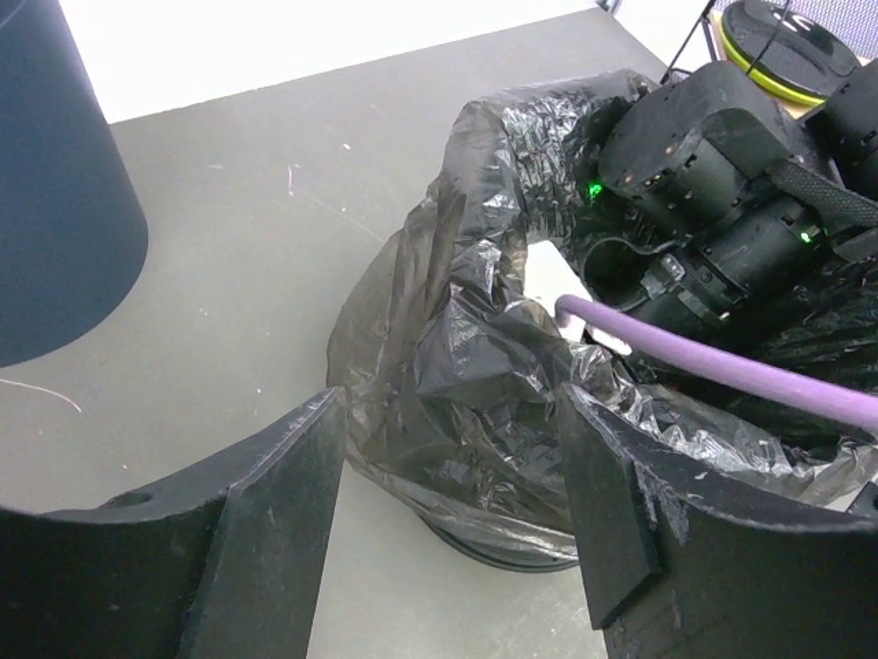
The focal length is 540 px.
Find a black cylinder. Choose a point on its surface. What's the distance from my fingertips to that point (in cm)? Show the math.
Where the fingertips would meet: pixel (449, 399), depth ≈ 14.9 cm
Black cylinder: pixel (72, 216), depth ≈ 35.1 cm
Forward = object depth − fingertip depth = 35.1 − 14.9 = 20.2 cm
Right of the fingertips ≈ -24.9 cm
Down from the fingertips ≈ -9.5 cm
Total distance = √(forward² + right² + down²) = √(20.2² + (-24.9)² + (-9.5)²) = 33.4 cm
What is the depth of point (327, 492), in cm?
12.6
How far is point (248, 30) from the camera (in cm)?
56.8
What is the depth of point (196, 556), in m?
0.065
